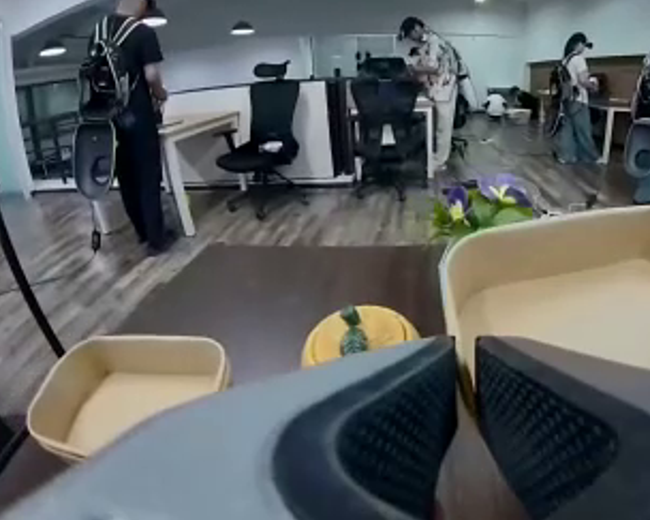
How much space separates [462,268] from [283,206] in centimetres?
268.8

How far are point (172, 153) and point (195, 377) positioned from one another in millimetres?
2252

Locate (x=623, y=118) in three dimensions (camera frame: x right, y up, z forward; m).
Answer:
(3.709, 1.724, 2.631)

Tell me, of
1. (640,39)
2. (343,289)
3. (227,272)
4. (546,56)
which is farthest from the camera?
(546,56)

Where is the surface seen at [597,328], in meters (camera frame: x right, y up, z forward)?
(0.125, -0.041, 0.120)

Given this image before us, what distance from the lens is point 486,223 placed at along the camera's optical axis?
0.856ft

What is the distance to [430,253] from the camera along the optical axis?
0.443 m

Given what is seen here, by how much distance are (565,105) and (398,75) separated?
2.172 meters

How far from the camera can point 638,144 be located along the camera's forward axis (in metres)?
1.450

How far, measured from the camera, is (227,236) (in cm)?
242.4

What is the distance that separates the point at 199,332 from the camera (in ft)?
1.290

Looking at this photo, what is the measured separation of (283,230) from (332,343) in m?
2.167

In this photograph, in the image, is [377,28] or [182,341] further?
[377,28]

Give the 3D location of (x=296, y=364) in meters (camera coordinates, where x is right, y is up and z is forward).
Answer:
(-0.030, -0.099, 0.327)

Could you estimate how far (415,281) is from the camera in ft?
1.309

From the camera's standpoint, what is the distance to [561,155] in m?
2.870

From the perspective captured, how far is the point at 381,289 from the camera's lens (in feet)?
1.308

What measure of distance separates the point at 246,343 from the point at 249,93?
289.0cm

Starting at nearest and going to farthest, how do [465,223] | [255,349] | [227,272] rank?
[465,223] < [255,349] < [227,272]

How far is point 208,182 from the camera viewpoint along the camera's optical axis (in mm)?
3346

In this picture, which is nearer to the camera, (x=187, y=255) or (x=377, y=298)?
(x=377, y=298)

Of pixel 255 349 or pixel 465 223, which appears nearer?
pixel 465 223

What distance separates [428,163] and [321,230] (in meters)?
1.299
